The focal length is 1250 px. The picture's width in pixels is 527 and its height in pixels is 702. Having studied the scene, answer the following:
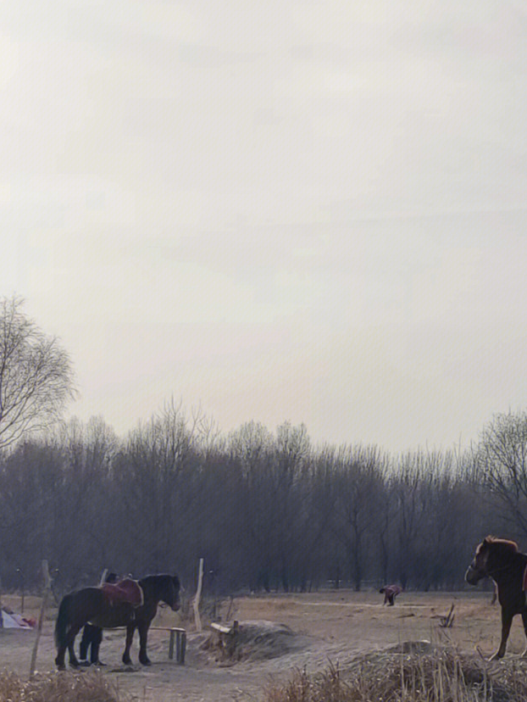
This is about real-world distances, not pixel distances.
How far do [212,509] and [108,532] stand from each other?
7017 millimetres

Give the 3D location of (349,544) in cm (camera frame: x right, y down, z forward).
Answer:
(514, 1152, 7492)

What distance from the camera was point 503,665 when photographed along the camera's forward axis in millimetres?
13401

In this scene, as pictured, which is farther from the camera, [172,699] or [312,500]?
[312,500]

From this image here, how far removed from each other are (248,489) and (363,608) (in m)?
32.4

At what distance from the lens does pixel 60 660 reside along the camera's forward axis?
18.5 m

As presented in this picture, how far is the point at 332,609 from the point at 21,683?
2831cm

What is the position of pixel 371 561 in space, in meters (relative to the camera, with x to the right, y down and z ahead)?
(6.66, 12.95, 77.40)

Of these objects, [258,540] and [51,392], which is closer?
[51,392]

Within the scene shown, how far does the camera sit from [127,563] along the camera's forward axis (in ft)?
195

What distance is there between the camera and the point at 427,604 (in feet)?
139

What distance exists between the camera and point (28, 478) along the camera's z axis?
6539 centimetres

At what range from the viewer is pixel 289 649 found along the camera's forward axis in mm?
20593

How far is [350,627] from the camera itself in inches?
1082

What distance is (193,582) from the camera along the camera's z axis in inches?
2330

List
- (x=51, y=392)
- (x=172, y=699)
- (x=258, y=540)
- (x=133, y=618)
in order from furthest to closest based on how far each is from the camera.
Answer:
1. (x=258, y=540)
2. (x=51, y=392)
3. (x=133, y=618)
4. (x=172, y=699)

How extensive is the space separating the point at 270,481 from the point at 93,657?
2186 inches

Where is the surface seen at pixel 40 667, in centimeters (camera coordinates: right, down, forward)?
(-337, 479, 1947)

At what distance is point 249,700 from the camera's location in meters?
13.7

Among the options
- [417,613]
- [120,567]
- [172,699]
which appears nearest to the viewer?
[172,699]

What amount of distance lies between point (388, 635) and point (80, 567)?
34375mm

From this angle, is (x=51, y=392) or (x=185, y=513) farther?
(x=185, y=513)

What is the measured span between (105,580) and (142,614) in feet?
2.76
